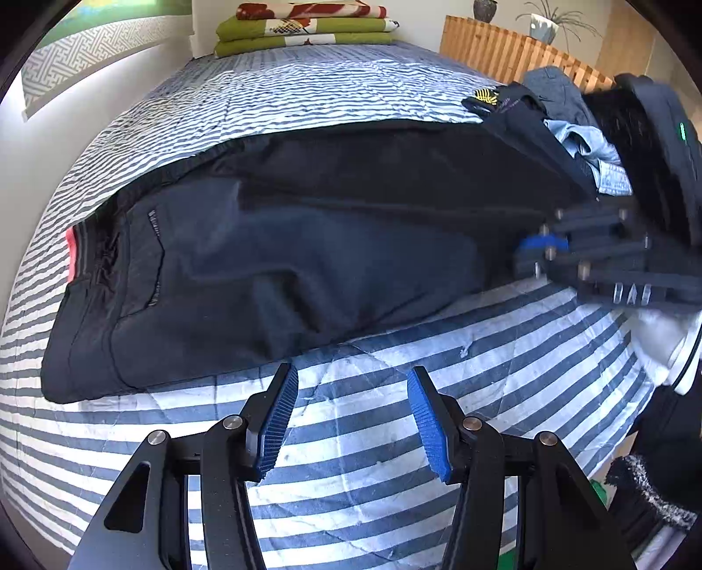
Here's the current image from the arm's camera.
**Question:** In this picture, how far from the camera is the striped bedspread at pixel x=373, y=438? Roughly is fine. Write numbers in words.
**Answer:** one hundred thirty-one millimetres

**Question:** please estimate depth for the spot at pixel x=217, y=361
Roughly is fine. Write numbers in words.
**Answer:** one hundred forty millimetres

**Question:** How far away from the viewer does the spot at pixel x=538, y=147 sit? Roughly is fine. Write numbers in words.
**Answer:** three hundred five millimetres

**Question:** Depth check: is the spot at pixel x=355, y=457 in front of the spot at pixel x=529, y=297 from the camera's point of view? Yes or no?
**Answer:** yes

